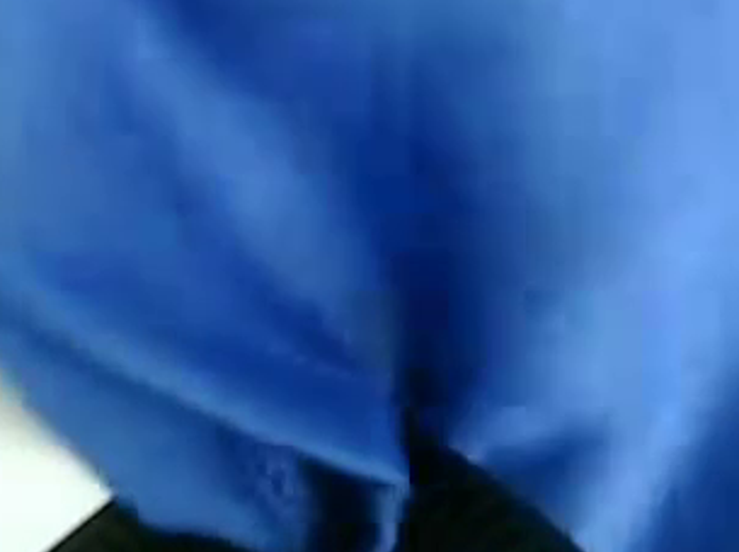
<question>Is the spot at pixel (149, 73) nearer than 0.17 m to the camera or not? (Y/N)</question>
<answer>Y</answer>
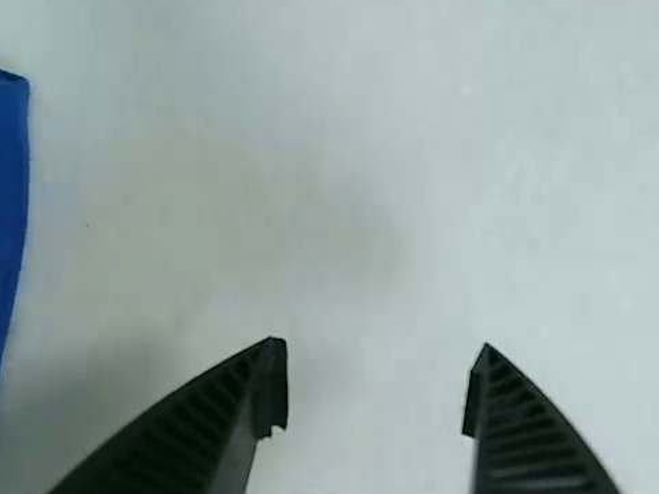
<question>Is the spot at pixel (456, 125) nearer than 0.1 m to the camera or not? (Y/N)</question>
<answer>N</answer>
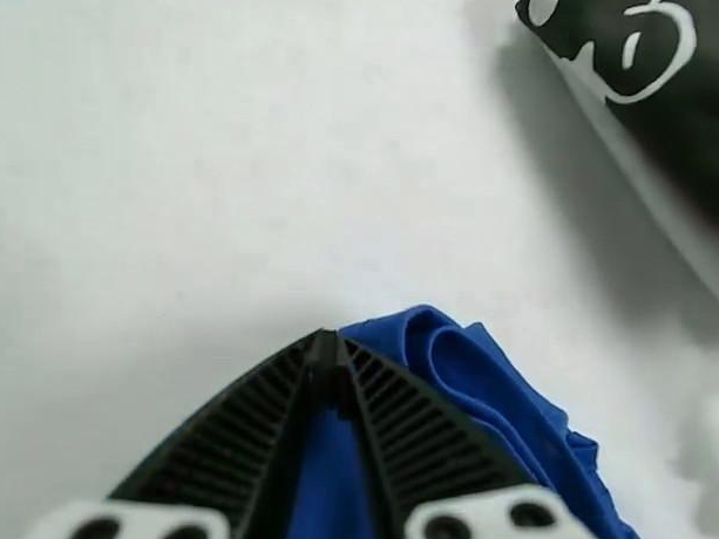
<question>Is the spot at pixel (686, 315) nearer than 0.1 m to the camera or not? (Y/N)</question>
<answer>N</answer>
